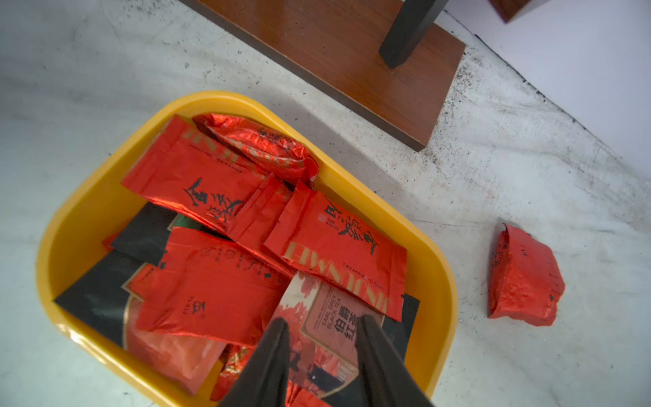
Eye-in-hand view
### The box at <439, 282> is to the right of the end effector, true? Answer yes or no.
Yes.

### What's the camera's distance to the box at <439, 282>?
I'd estimate 17.2 cm.

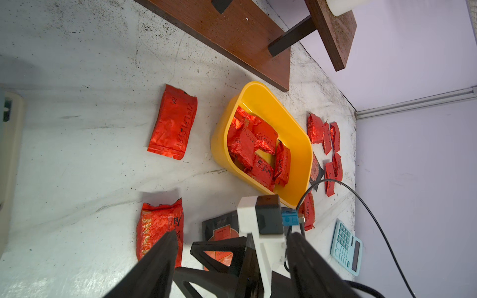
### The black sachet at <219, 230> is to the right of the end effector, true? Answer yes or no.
No.

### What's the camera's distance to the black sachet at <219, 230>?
I'd estimate 30.0 cm.

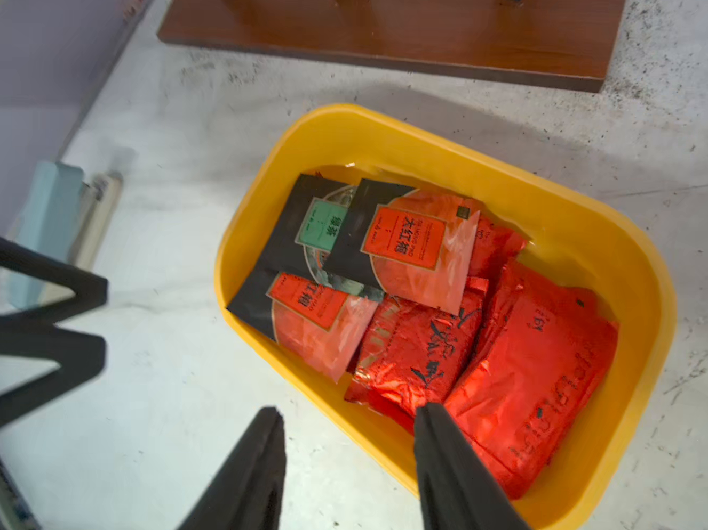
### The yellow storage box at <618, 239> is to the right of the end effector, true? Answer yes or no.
Yes.

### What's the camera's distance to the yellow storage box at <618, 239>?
I'd estimate 18.2 cm.

